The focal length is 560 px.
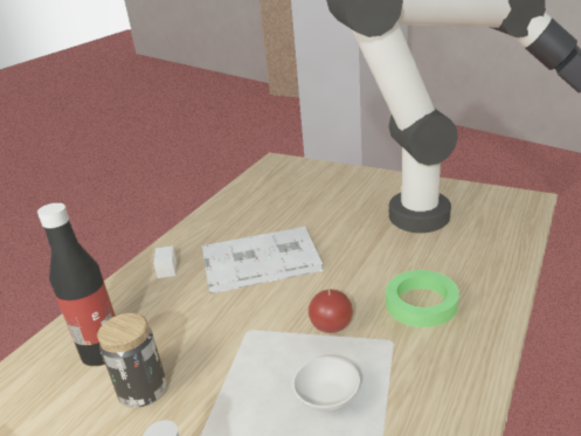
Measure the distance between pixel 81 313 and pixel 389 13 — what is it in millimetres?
591

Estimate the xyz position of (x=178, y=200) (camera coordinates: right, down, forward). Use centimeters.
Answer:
(-52.8, -8.1, 275.6)

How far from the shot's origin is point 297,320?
2.747 feet

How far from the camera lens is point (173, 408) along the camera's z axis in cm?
71.7

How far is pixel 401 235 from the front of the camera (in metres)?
1.013

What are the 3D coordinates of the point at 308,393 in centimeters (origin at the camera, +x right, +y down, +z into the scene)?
(2.2, 22.1, 70.5)

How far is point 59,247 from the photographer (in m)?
0.718

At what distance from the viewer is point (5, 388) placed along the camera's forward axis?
78.1cm

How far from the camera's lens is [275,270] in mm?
931

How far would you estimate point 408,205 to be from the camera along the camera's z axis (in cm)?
102.0

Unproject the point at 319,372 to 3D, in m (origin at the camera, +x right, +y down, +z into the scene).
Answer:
(0.038, 0.200, 0.725)

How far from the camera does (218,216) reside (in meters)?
1.134

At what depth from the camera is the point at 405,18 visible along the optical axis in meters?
0.869
